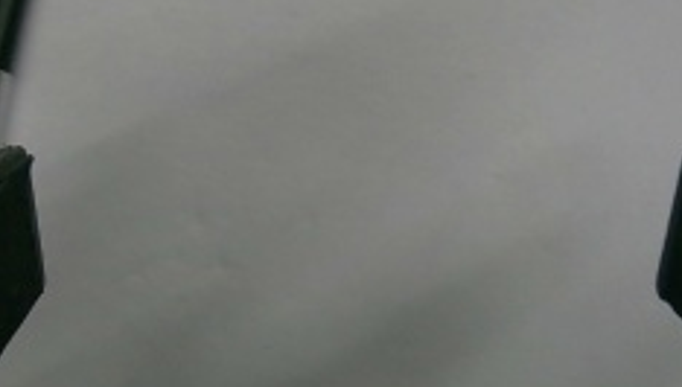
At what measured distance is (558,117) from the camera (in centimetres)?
14.6

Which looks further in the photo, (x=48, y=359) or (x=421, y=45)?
(x=421, y=45)

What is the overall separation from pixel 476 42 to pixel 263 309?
0.078 meters

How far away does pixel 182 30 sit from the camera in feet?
0.465

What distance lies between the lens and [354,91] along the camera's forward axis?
142 millimetres

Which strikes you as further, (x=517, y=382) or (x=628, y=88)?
(x=628, y=88)

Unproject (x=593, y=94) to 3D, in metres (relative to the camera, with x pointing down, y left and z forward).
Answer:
(-0.023, -0.057, 0.148)

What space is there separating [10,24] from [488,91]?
110mm

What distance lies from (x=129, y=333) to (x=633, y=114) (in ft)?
0.391

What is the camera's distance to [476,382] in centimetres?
12.8

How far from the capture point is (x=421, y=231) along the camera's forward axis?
135 mm

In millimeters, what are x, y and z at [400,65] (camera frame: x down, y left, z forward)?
(-30, -13, 145)

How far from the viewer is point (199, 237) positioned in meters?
0.129

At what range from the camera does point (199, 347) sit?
0.124 meters

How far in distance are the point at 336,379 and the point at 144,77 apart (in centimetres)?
7.6

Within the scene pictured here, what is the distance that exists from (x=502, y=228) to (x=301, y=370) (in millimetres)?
51

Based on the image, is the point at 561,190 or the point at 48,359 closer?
the point at 48,359

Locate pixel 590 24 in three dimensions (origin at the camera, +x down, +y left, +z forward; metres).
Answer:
(-0.041, -0.059, 0.153)

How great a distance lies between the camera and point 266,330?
126 millimetres

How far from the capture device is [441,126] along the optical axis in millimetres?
142
